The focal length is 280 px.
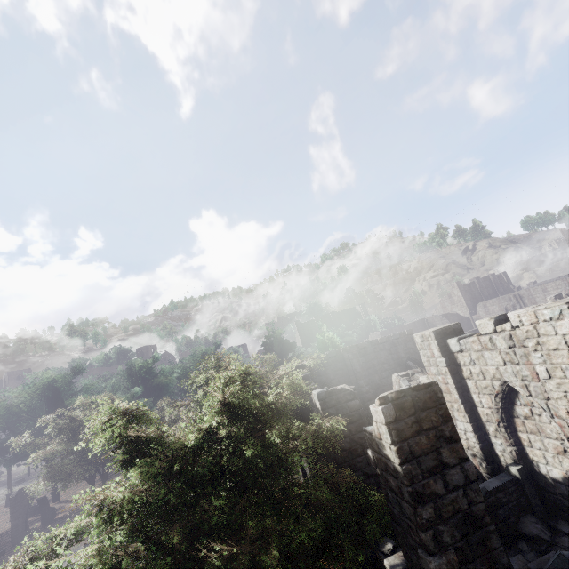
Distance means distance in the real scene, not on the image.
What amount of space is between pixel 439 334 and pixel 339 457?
587 cm

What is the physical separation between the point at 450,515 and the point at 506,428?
611 cm

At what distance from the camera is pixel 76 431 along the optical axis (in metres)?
21.8

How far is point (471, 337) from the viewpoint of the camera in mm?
9469

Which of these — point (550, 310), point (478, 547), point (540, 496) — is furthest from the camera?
point (540, 496)

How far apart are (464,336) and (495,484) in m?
4.43

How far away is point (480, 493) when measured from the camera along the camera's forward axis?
4953 millimetres

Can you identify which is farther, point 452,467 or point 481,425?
point 481,425

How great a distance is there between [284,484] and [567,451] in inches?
301

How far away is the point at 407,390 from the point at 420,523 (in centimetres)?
205

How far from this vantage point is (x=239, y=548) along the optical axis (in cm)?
415

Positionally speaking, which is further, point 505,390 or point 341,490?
point 505,390

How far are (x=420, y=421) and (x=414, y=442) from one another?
36 cm

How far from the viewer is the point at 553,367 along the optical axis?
6.89 meters

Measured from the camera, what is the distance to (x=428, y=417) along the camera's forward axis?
5199 mm

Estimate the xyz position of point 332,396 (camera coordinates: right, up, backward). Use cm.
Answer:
(159, -377, -953)

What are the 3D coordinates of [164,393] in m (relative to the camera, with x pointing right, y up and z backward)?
(-17.86, -16.27, -42.50)

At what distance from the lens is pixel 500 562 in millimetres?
4691

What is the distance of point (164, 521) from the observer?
5.47 m

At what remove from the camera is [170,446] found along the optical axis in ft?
20.0

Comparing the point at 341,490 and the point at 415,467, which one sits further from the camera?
the point at 341,490

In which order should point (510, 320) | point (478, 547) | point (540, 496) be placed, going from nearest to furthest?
point (478, 547) < point (510, 320) < point (540, 496)

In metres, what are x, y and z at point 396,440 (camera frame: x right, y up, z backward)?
(1.98, -2.74, -5.00)
